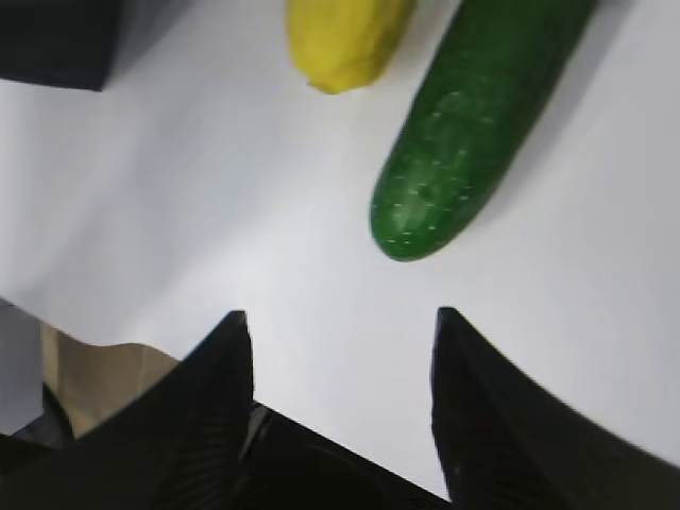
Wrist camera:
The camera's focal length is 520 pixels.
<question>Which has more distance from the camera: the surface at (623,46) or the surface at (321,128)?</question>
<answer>the surface at (321,128)</answer>
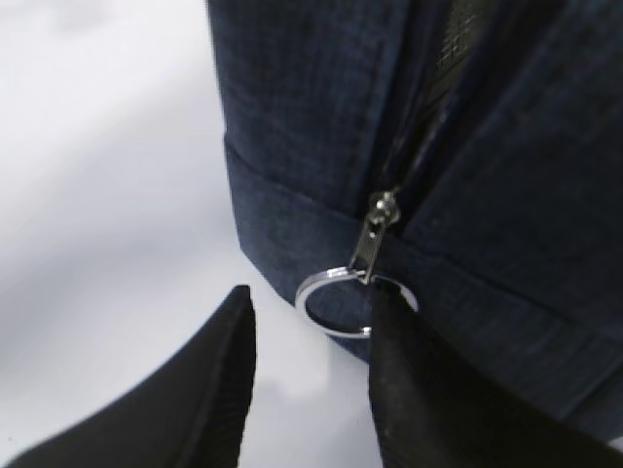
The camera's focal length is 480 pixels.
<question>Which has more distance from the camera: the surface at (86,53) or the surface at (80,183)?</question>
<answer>the surface at (86,53)</answer>
